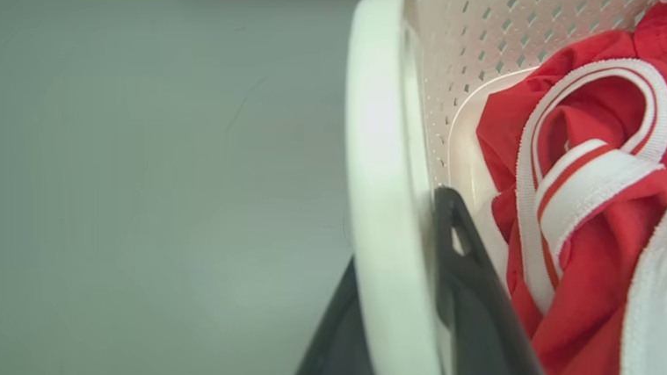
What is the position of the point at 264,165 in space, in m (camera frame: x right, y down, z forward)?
(-0.038, -0.012, 0.255)

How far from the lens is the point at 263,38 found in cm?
26.9

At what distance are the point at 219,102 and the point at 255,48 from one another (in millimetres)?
39

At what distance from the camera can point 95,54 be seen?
0.923ft

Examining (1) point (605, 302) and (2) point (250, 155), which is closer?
(1) point (605, 302)

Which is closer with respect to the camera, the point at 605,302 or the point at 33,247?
the point at 605,302

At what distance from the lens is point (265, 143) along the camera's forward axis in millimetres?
258

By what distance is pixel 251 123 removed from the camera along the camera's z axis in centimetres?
26.1

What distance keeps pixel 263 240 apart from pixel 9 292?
0.139 meters

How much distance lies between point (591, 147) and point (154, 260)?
8.86 inches

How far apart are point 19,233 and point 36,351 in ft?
0.213

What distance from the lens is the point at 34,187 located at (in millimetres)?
270

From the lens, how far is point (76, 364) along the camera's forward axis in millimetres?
248

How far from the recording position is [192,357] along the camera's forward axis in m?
0.240

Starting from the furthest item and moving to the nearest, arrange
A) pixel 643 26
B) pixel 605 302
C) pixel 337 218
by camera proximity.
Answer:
pixel 337 218 → pixel 643 26 → pixel 605 302

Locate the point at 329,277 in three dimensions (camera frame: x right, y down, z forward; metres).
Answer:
(-0.002, 0.049, 0.236)

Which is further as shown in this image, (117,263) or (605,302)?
(117,263)

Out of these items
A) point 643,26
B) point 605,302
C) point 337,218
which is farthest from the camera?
point 337,218

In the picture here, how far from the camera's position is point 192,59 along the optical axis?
0.896ft

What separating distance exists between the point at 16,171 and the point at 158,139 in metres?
0.081

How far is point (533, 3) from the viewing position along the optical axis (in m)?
0.160

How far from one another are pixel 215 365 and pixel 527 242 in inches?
6.97

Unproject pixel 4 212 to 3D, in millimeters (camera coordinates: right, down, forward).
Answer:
(-180, 14, 269)
